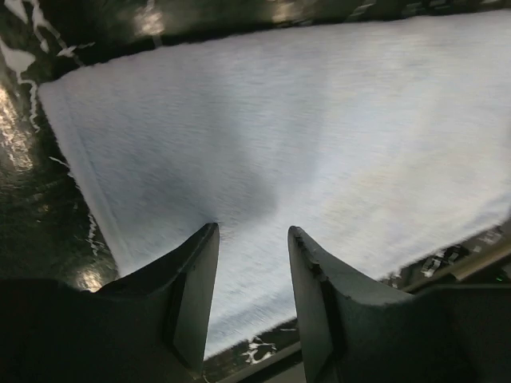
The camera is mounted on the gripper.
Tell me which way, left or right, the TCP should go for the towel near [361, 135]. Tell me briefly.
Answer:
To reach the towel near [361, 135], the hand has to go right.
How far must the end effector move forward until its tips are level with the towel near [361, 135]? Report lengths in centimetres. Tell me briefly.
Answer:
The approach depth from the fingertips to the towel near [361, 135] is about 5.4 cm.
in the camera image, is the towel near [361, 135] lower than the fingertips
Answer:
No.
